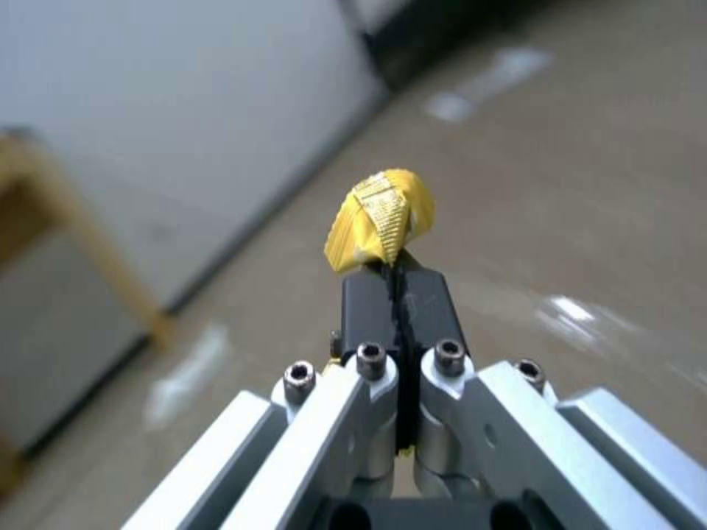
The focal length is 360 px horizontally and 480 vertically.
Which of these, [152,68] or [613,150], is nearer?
[613,150]

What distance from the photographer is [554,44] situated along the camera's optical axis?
106.0 cm

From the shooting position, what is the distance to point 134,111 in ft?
5.87

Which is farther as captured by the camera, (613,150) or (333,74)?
(333,74)

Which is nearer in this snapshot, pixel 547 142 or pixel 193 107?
pixel 547 142

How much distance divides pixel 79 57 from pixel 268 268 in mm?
1231

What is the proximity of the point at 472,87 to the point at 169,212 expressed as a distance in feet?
5.06

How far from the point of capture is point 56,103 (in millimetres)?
1654

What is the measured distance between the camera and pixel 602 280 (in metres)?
0.44

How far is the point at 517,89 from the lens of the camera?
1.01 meters

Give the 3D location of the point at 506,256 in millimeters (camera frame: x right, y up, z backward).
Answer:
(247, 11, -579)

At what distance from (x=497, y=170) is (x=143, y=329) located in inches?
72.14

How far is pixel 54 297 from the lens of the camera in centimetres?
172.2

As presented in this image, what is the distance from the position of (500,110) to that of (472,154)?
162 millimetres

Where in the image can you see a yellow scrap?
(381, 218)

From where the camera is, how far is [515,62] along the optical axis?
3.837ft

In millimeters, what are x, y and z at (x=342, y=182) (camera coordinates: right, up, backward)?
(-45, 263, -1535)

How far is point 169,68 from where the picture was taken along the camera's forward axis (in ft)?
6.03
